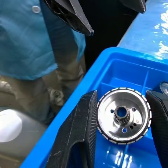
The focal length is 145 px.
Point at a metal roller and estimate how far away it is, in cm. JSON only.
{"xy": [124, 114], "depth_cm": 9.0}
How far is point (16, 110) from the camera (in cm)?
31.6
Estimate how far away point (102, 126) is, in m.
0.088
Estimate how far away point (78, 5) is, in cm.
11.3
